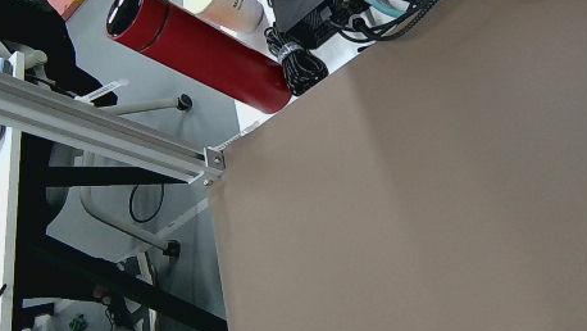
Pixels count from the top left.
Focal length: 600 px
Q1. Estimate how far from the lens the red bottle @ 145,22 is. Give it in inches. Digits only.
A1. 23.4

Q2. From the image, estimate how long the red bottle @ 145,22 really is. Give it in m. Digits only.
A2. 0.228

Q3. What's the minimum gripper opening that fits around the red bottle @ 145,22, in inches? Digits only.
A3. 2.4

